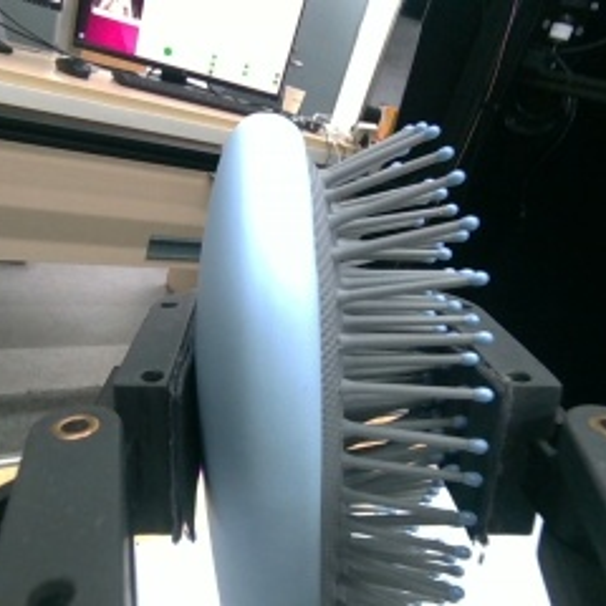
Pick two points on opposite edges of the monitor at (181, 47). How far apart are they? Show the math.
Real size ≈ 62.7 cm
Edges: (74, 47), (291, 47)
Apparent size = 291 - 74 = 217 px
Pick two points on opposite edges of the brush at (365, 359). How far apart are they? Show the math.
Real size ≈ 4.3 cm
Edges: (198, 359), (478, 359)
Apparent size = 478 - 198 = 280 px
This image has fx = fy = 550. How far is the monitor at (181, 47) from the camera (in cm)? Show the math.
Depth = focal length * real size / apparent size = 550 * 62.7 / 217 = 158.9 cm
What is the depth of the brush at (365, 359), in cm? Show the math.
Depth = focal length * real size / apparent size = 550 * 4.3 / 280 = 8.4 cm
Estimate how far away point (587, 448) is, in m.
0.067
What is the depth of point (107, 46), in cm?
145.1
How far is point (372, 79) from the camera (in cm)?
495.9
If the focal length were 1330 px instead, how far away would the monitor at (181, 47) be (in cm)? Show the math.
Depth = focal length * real size / apparent size = 1330 * 62.7 / 217 = 384.3 cm
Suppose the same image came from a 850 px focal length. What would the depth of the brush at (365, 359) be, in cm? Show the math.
Depth = focal length * real size / apparent size = 850 * 4.3 / 280 = 13.1 cm
